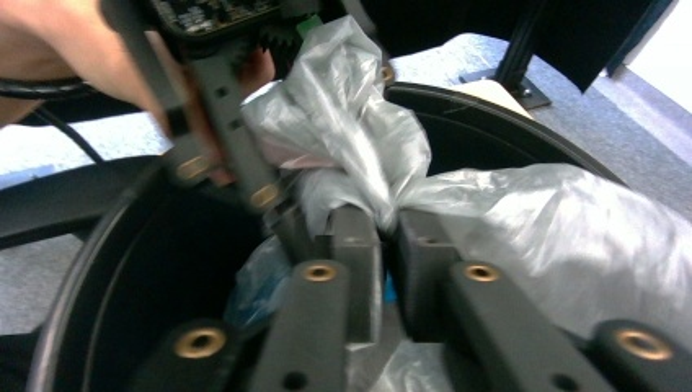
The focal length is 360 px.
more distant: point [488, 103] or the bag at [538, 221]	Point [488, 103].
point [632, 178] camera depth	1.327 m.
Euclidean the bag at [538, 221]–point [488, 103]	0.120 m.
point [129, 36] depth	0.101 m.
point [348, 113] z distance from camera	0.099 m.
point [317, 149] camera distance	0.102 m.
